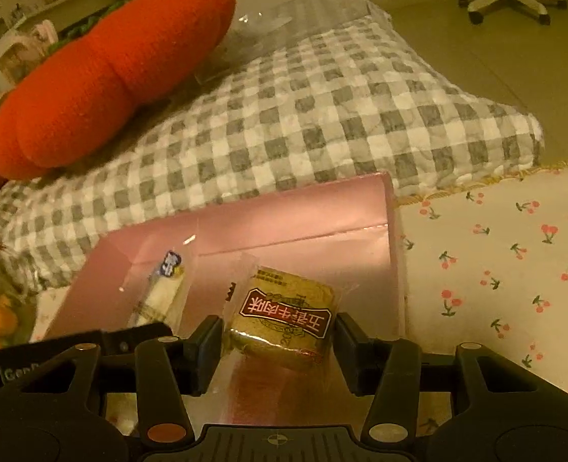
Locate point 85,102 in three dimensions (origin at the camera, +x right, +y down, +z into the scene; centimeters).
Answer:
(-18.2, -11.8, 29.9)

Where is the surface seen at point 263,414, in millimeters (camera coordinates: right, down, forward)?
(-11, 103, 194)

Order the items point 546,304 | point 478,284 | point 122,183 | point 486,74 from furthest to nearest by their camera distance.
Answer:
point 486,74 > point 122,183 > point 478,284 > point 546,304

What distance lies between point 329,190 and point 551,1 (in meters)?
1.809

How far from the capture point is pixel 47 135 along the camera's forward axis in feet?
1.006

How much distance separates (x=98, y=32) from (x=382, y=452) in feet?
1.356

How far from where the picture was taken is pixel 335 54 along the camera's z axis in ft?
1.125

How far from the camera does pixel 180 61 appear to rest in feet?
1.099

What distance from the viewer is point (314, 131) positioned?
28.2 centimetres

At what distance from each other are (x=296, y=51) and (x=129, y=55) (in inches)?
7.20

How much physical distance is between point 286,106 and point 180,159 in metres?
0.102

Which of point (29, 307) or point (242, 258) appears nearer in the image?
point (242, 258)

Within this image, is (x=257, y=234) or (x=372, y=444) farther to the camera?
(x=257, y=234)

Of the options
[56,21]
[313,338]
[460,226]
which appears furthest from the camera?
[56,21]

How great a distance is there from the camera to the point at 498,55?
1.060m

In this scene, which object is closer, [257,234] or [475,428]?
[475,428]

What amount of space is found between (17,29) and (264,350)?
56.95 inches

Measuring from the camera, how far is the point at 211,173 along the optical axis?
0.995 feet

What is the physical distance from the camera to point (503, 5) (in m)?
1.316

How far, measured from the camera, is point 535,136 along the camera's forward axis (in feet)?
0.813

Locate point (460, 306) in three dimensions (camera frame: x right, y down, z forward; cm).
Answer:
(10.3, 4.4, 19.9)

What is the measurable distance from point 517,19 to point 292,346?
1.769 m

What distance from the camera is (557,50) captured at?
0.968 m
